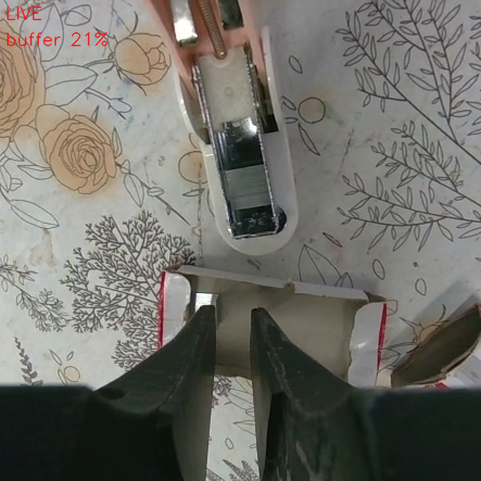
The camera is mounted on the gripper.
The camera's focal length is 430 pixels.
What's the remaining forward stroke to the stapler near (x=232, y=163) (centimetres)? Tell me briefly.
About 2.3cm.
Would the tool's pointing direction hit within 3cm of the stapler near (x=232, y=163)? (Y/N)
N
